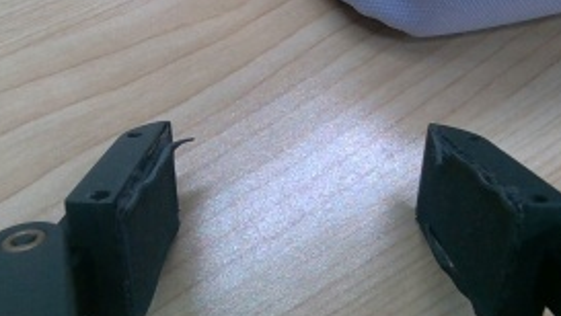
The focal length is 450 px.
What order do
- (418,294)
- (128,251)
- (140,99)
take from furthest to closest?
(140,99) → (418,294) → (128,251)

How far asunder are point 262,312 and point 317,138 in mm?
46

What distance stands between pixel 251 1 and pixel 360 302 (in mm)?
95

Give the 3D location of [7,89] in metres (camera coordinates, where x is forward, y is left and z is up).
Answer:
(0.121, 0.076, 0.019)

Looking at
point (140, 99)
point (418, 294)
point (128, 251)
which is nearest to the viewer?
point (128, 251)

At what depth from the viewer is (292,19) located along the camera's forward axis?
0.137 meters

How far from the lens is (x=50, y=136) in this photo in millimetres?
115

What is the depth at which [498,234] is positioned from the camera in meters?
0.072

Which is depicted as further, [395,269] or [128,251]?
[395,269]

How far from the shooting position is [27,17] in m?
0.133

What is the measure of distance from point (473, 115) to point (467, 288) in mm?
58

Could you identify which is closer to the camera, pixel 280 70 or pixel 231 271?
pixel 231 271

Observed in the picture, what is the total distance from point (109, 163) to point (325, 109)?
0.208 feet

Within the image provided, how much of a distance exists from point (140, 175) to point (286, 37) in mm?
73

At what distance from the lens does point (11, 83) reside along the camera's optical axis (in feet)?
0.402

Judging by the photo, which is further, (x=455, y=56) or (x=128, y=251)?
(x=455, y=56)

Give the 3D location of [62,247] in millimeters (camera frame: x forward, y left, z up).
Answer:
(63, 31, -13)

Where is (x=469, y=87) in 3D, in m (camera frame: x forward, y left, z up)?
(0.127, -0.053, 0.020)

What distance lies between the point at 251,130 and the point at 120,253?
57 mm

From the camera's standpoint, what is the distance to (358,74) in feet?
0.420

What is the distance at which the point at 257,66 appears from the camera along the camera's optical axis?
0.420 feet

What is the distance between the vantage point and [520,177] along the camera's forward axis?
7.5cm

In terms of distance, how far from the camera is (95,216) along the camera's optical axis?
0.066 meters
